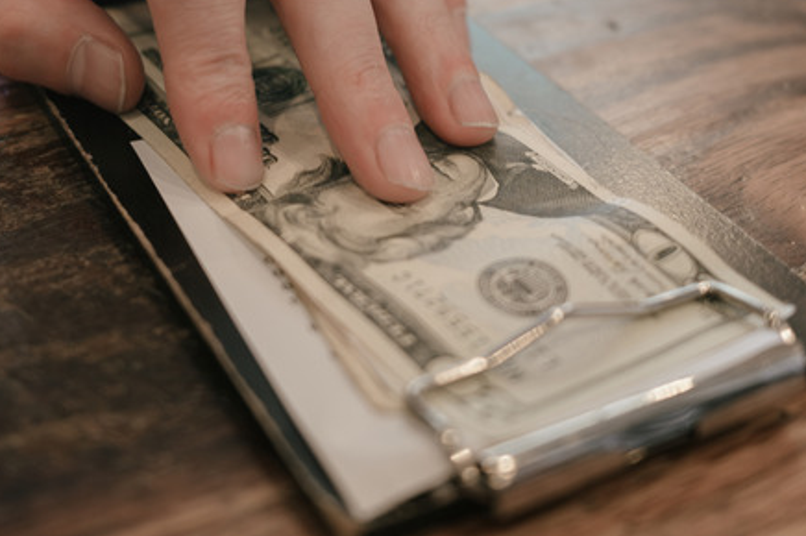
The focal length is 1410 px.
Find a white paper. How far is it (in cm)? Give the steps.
Position in the image: (304, 366)
Edges: (134, 145), (407, 496)
Size in pixels = √((407 − 134)² + (496 − 145)²) = 445 px
Physical size ≈ 8.5 cm
Depth = focal length × physical size / size in pixels = 1410 × 8.5 / 445 = 26.9 cm
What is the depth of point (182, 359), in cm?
28.2
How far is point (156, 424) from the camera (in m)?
0.268
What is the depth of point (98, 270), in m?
0.303
